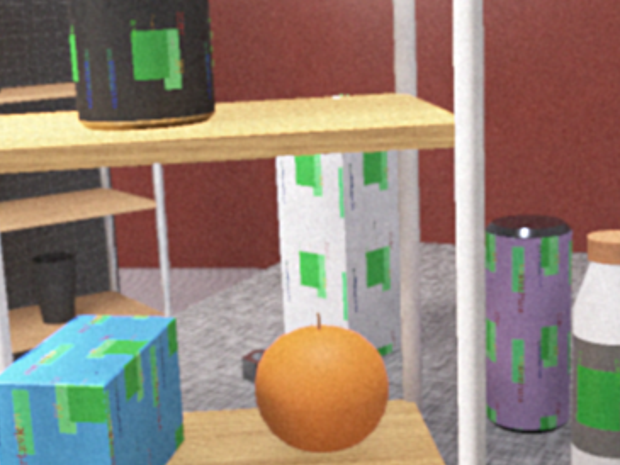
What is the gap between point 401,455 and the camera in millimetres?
631

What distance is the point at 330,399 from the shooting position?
23.68 inches

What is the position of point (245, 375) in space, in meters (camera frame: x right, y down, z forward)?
(-0.049, 0.109, 0.801)

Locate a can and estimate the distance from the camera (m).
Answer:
(529, 323), 0.665 m

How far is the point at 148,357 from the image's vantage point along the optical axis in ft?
1.956

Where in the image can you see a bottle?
[614, 364]

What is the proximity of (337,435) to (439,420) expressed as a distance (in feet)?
0.413

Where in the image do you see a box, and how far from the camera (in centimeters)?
(87, 421), 53.5 centimeters

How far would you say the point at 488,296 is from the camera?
68.3cm

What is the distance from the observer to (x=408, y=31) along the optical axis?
0.665 metres

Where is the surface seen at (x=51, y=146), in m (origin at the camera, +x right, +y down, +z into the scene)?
(-0.121, -0.040, 0.491)

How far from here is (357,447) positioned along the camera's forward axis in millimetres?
646

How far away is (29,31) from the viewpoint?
6.183 feet

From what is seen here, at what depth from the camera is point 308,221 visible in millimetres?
819
